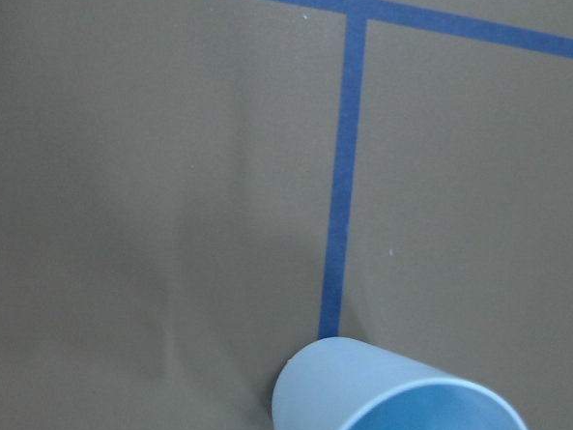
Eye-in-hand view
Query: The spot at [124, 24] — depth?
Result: about 7.9 inches
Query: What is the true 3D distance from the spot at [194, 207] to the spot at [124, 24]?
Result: about 3.2 inches
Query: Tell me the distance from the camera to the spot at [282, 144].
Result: about 8.4 inches
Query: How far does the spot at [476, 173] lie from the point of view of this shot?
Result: about 9.0 inches
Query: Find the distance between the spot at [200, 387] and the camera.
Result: about 8.3 inches
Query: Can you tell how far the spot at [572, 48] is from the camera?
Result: about 9.3 inches
